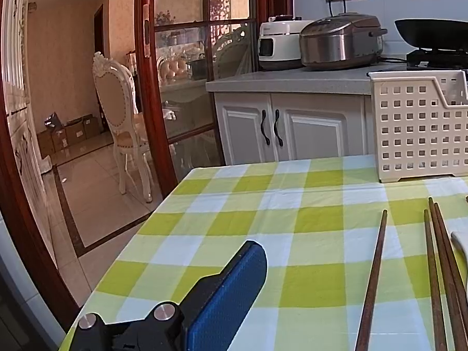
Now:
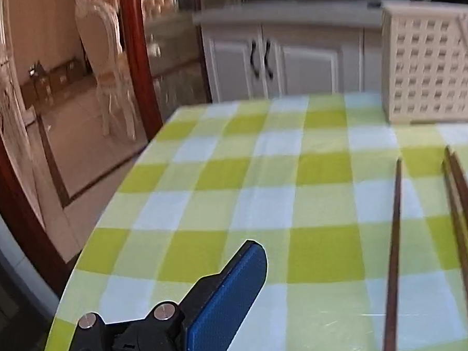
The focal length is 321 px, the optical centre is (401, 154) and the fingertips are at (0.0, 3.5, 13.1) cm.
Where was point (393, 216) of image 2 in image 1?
[375, 254]
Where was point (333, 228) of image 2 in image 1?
[322, 266]
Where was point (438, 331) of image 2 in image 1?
[406, 348]
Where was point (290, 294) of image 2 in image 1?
[280, 315]
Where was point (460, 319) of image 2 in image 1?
[426, 338]
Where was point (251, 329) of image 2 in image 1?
[246, 341]
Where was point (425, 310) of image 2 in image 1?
[395, 330]
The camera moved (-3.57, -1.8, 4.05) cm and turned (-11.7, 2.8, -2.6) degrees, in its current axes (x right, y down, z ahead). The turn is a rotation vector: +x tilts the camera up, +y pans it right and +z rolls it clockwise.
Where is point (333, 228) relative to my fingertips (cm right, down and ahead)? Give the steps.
Same point in image 1: (322, 266)
Lens distortion: too large to triangulate
Depth: about 25.1 cm
Right of the camera: about -5.5 cm
Down from the camera: about 6.1 cm
Offset = (right, down, depth) - fingertips = (-5.5, 6.1, 25.1) - (0.0, 3.5, 13.1) = (-5.5, 2.6, 12.0) cm
If I closed now, would that point be between the fingertips? no
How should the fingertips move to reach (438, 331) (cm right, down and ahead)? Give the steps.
Same point in image 1: (406, 348)
Lens distortion: too large to triangulate
Depth: about 17.8 cm
Right of the camera: about 2.3 cm
Down from the camera: about 11.1 cm
Offset = (right, down, depth) - fingertips = (2.3, 11.1, 17.8) - (0.0, 3.5, 13.1) = (2.3, 7.6, 4.7) cm
If I closed now, would that point be between the fingertips? no
